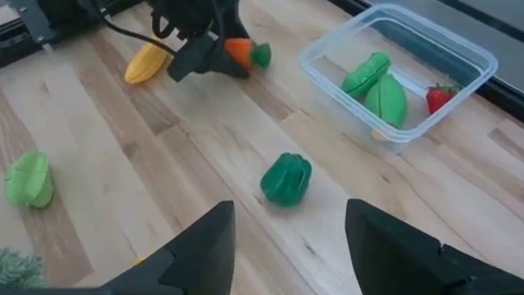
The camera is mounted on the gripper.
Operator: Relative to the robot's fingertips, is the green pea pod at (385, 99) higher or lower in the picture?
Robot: higher
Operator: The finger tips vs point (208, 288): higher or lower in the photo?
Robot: higher
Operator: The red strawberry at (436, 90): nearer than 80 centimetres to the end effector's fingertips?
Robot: yes
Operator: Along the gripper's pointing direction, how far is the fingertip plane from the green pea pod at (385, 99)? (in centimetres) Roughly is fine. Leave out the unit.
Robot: 30
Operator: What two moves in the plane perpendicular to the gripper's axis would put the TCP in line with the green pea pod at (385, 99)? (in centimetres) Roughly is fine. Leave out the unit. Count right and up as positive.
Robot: [13, -3]
